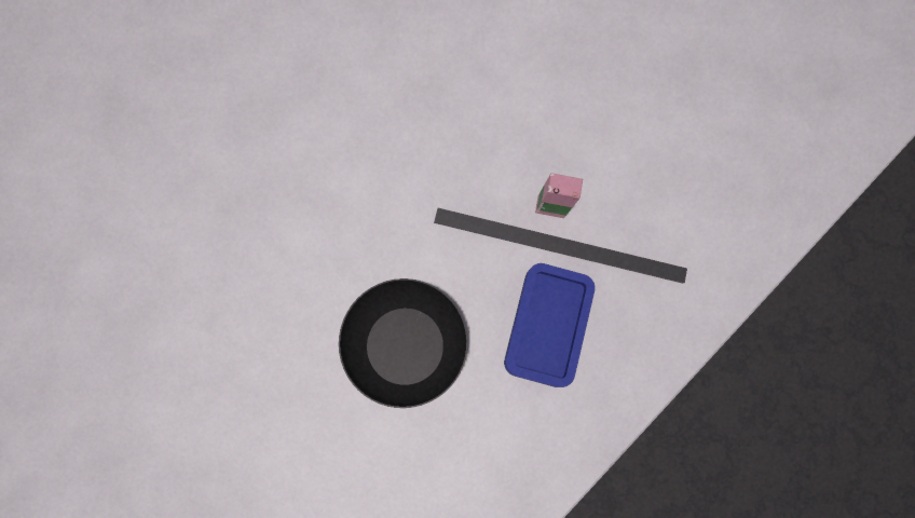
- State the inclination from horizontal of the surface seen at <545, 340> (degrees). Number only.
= 0
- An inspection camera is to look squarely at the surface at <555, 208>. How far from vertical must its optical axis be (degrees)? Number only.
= 90
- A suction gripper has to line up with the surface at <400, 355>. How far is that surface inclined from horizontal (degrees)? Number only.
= 0
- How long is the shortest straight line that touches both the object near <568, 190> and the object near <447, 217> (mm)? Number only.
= 18
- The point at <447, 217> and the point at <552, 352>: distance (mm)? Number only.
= 152
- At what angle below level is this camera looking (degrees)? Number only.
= 79
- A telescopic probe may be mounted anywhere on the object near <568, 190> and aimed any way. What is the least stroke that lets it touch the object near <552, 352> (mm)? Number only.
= 48
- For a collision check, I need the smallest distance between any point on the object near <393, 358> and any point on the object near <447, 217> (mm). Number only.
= 69
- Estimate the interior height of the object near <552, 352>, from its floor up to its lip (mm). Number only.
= 10
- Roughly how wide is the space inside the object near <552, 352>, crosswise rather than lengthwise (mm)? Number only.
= 45
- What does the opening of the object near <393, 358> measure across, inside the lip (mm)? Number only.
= 101
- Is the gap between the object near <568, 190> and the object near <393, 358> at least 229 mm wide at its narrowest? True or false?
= False
